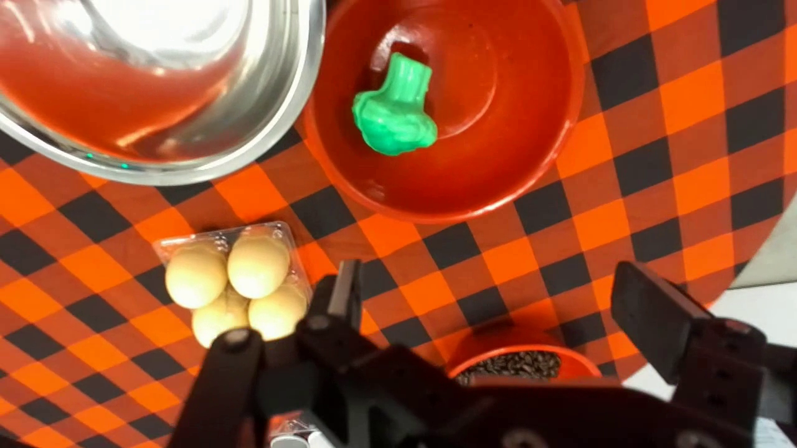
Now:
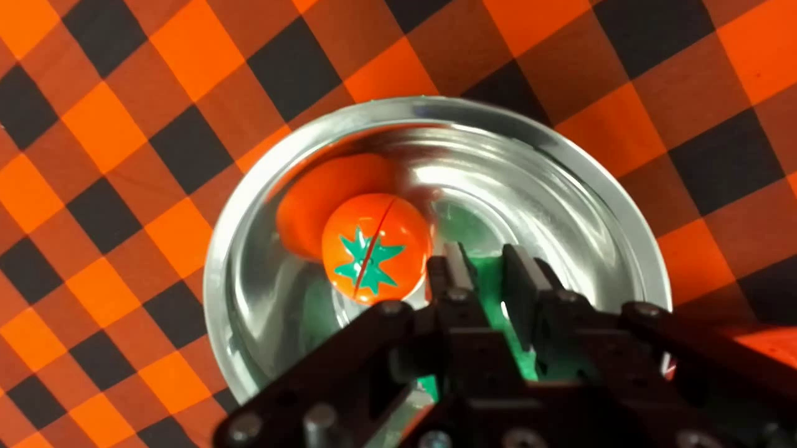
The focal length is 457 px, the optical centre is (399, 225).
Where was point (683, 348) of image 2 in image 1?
on the gripper
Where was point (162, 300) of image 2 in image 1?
out of view
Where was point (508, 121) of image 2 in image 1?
out of view
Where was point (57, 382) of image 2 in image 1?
out of view
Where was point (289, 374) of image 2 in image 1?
on the gripper
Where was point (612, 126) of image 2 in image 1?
out of view
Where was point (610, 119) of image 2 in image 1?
out of view
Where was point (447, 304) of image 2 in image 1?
on the gripper
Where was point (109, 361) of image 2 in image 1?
out of view
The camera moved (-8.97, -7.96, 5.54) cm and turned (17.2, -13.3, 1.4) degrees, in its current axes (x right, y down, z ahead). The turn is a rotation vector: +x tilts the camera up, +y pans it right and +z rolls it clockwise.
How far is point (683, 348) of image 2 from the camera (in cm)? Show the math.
In image 1: it moves with the camera, so can't triangulate
Estimated depth ~ 10.8 cm
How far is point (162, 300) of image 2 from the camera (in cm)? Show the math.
In image 1: out of view, so can't triangulate
Estimated depth ~ 30.8 cm
